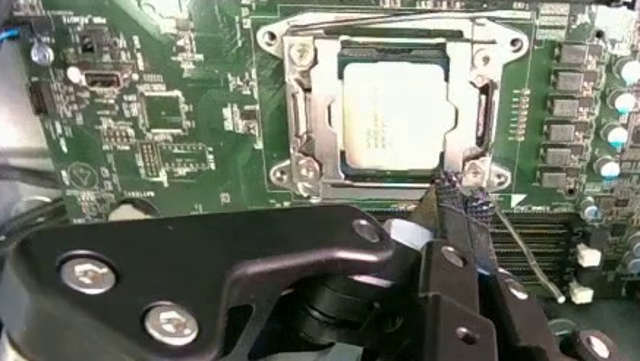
**Question:** What width must the gripper clear to close on the cpu, in millimeters? Tell me briefly.
**Answer:** To grasp the cpu, the gripper must open about 44 mm.

